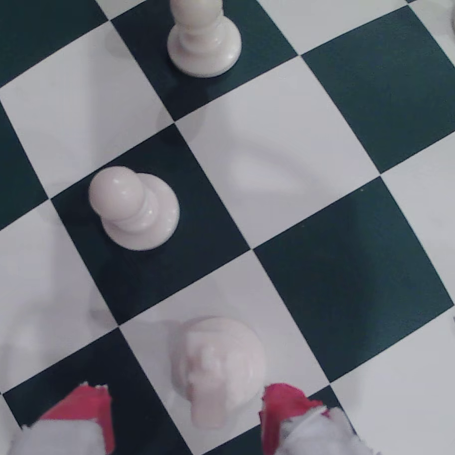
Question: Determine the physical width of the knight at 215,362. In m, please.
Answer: Probably around 0.021 metres.

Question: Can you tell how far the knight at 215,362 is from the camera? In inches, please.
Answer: About 5.2 inches.

